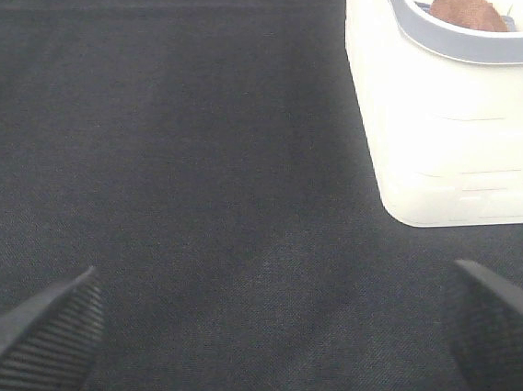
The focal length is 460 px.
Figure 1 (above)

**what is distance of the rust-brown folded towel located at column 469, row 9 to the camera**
Depth: 462 mm.

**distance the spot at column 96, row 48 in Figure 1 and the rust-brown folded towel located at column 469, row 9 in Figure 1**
About 454 mm, straight-line.

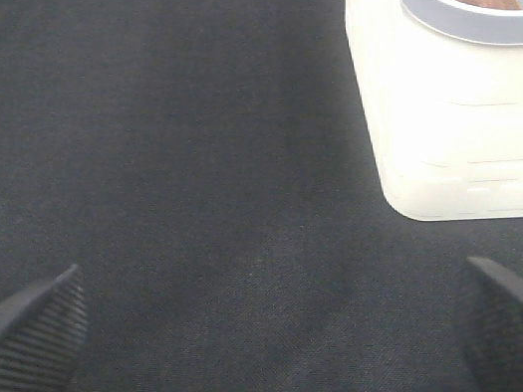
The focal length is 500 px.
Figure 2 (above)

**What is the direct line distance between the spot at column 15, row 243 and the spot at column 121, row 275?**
Estimated: 99 mm.

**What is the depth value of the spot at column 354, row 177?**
The spot at column 354, row 177 sits about 453 mm away.

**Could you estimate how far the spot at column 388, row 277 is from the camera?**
Its depth is about 394 mm.

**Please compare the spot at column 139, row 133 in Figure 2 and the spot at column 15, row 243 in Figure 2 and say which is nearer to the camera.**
The spot at column 15, row 243 in Figure 2.

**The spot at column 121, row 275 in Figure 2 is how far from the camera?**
Depth: 404 mm.

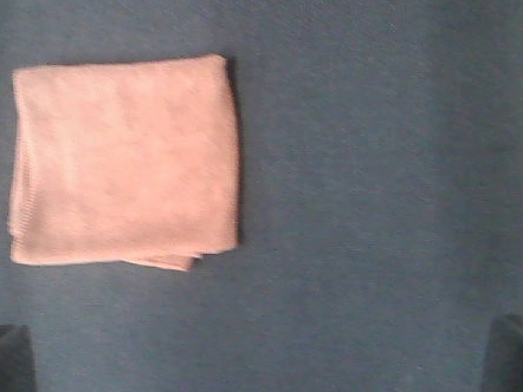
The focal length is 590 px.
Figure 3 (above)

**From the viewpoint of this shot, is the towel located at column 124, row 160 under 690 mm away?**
yep

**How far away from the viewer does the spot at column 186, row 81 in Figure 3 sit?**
It's roughly 440 mm from the lens.

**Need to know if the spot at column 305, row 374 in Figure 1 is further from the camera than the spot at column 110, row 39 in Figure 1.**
nope

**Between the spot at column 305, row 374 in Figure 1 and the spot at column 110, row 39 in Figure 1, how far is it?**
It comes to 496 mm.

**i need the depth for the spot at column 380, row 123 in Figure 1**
The depth is 398 mm.

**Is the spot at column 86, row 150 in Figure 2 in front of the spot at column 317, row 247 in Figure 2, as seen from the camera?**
nope

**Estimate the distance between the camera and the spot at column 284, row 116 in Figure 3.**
The camera is 428 mm from the spot at column 284, row 116 in Figure 3.

